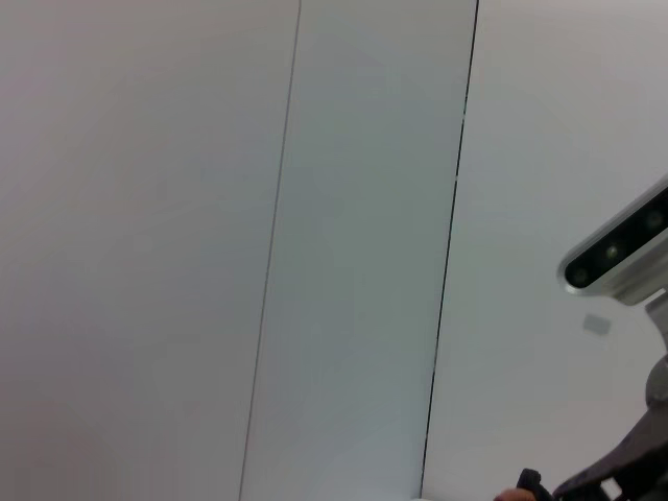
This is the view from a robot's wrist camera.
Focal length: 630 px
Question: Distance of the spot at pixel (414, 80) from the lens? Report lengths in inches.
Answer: About 29.5 inches

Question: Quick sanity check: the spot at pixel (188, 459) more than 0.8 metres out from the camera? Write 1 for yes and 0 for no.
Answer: 0

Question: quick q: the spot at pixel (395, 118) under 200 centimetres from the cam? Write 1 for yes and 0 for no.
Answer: 1

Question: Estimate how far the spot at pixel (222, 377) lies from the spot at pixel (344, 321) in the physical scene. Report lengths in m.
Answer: About 0.181 metres

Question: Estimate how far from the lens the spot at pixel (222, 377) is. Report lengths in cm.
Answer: About 53.0 centimetres

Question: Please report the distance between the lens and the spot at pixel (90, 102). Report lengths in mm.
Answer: About 412 millimetres

